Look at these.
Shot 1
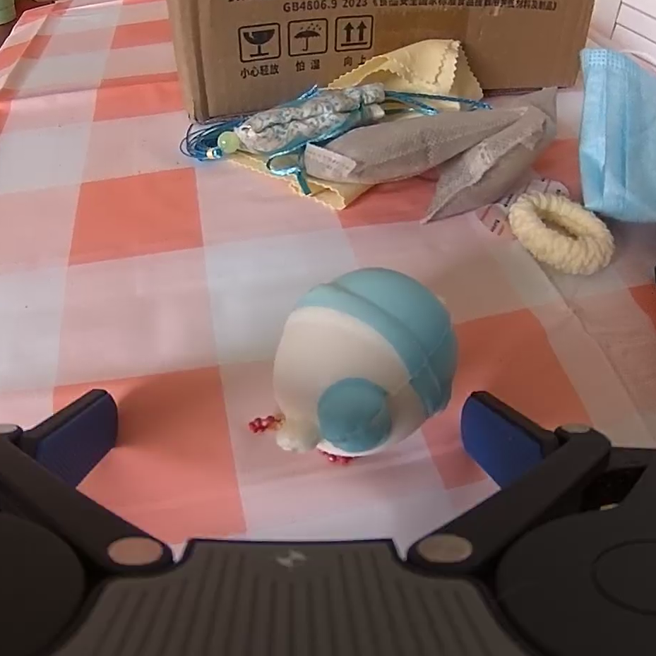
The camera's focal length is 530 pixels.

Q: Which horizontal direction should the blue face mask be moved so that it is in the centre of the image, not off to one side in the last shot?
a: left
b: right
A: a
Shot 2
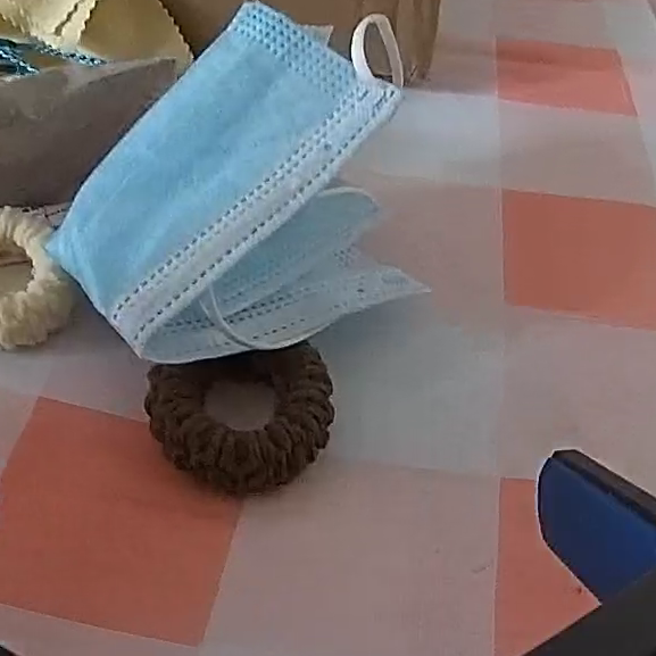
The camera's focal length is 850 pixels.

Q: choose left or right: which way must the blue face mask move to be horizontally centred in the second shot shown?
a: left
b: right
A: b
